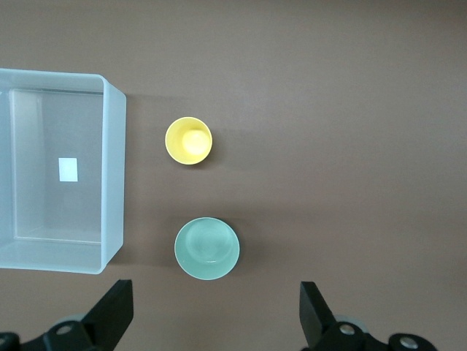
Would the fingertips end up short of the yellow cup if the gripper moved forward exactly 19 cm? (yes/no) yes
In the camera image, which side of the hand is the yellow cup on: right or left? left
Which side should the pale green bowl at (206, 243) be moved toward, right or left in this photo, to come in line with the gripper? right
With respect to the picture, does the pale green bowl at (206, 243) head down or up to reach the yellow cup? up
